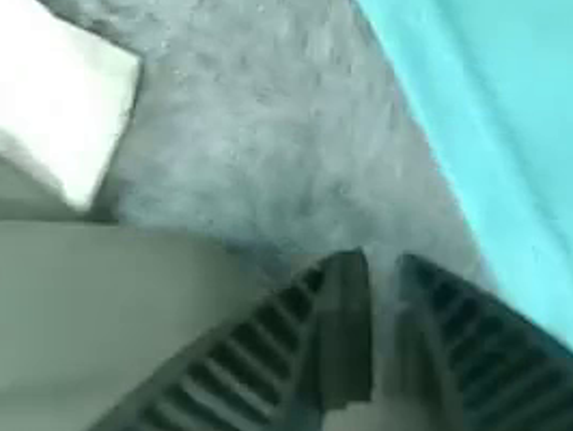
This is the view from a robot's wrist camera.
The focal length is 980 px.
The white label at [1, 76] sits 0.241 metres from the camera.
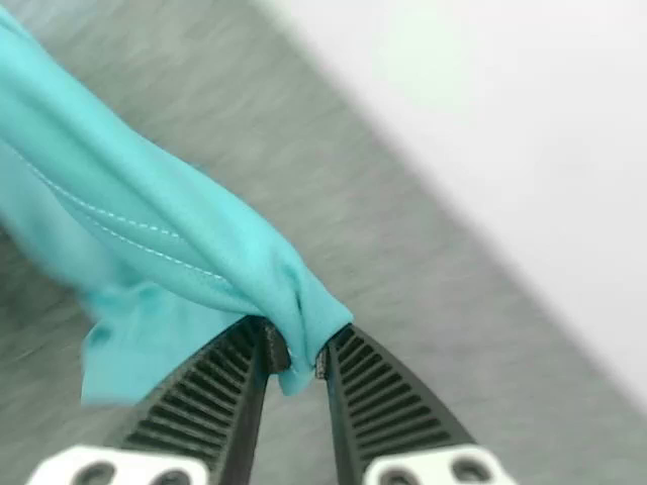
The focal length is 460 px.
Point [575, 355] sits 0.551 metres from the camera.
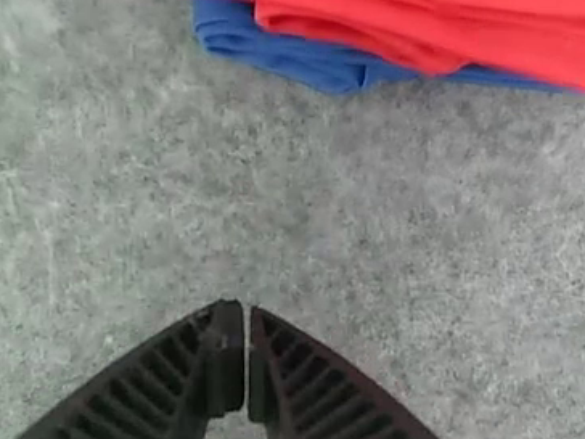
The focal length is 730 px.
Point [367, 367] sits 0.244 metres from the camera.
